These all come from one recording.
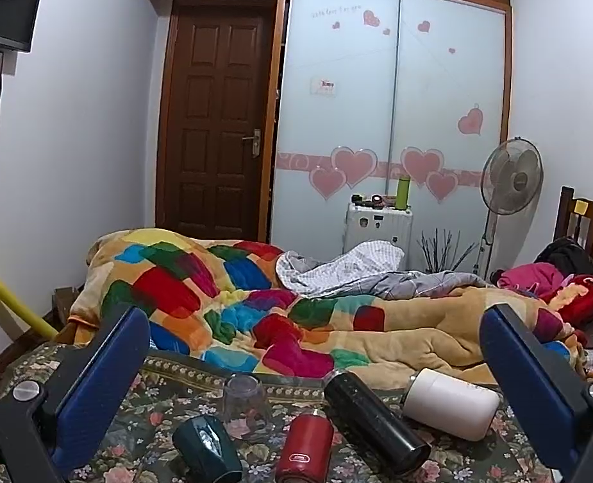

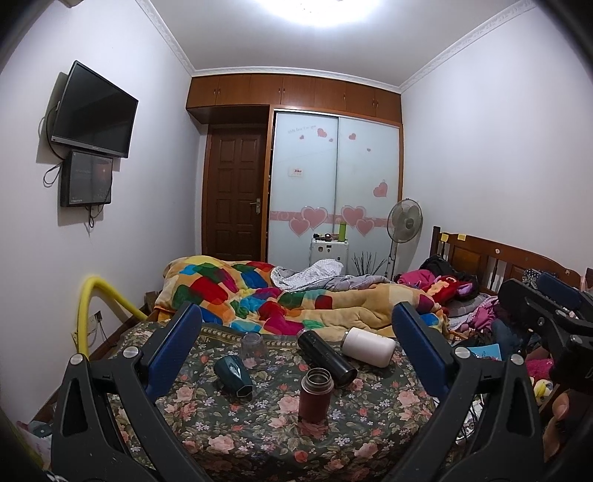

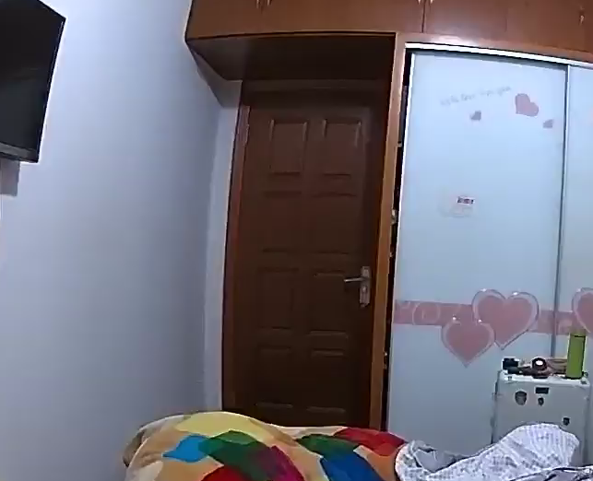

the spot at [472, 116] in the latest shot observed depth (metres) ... 2.3
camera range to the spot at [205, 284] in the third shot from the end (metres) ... 1.1
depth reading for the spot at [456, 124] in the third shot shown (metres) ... 2.3
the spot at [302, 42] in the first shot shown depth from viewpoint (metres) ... 2.1
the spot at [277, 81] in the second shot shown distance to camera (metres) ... 2.1
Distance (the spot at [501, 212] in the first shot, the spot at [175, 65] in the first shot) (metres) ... 2.5
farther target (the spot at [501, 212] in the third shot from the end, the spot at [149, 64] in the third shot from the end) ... spot at [149, 64] in the third shot from the end
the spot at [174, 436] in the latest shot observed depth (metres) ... 1.1
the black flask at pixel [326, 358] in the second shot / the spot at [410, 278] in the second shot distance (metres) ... 1.2
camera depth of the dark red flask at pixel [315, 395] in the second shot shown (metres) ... 0.3
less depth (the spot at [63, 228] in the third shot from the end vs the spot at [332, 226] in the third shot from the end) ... spot at [63, 228] in the third shot from the end
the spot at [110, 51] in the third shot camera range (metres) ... 1.9
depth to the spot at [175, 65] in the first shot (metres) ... 2.7
